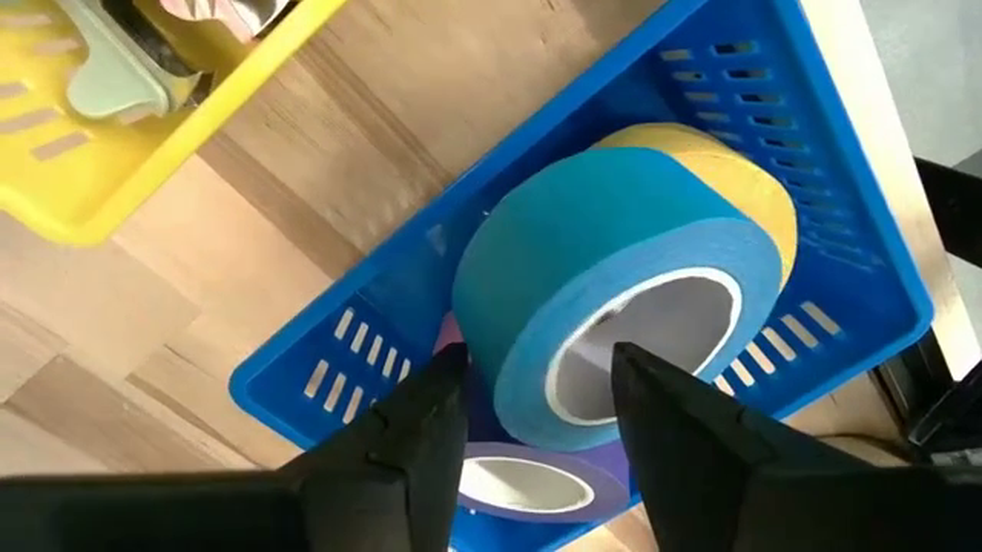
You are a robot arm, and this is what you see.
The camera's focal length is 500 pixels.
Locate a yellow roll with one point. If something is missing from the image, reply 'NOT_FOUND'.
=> (737, 184)
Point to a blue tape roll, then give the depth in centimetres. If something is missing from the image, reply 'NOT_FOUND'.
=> (614, 292), 9 centimeters
